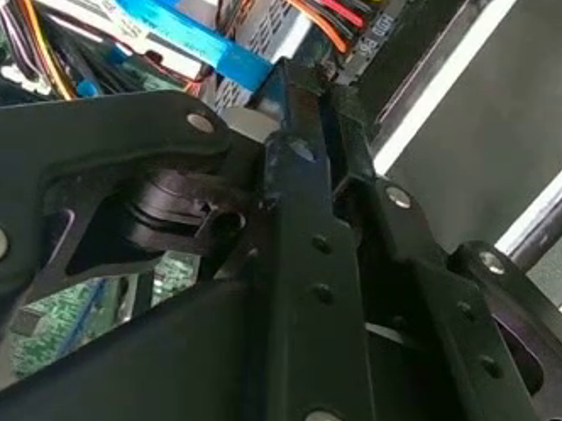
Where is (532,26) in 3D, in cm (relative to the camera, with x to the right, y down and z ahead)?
(9.4, -6.9, 24.7)

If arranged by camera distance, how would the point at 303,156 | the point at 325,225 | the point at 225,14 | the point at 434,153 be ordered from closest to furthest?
the point at 325,225 → the point at 303,156 → the point at 225,14 → the point at 434,153

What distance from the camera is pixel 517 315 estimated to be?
0.114m

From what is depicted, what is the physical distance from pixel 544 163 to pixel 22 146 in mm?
159

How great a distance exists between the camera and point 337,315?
0.084 m

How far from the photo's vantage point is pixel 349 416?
0.234 feet

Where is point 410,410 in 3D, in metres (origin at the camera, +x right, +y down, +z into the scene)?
(0.016, 0.025, 0.087)

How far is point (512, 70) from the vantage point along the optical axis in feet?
0.817

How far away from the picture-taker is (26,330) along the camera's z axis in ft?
1.348

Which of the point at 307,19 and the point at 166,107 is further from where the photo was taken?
the point at 307,19

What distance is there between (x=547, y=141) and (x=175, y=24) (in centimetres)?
12.0

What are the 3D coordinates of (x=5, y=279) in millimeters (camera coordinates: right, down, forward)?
(-29, 7, 71)

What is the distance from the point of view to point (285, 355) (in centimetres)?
7.4

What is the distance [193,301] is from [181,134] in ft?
0.112

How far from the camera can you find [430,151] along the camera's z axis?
28.9cm

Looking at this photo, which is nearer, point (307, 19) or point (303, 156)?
point (303, 156)

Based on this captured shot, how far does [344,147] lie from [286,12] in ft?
0.213

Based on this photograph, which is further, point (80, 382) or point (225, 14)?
point (225, 14)

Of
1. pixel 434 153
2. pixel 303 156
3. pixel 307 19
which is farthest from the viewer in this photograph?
pixel 434 153

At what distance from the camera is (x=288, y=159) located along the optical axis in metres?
0.120

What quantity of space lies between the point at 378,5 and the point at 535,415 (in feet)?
0.334

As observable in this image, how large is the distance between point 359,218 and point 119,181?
0.047 metres

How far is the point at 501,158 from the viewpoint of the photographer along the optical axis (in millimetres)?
236
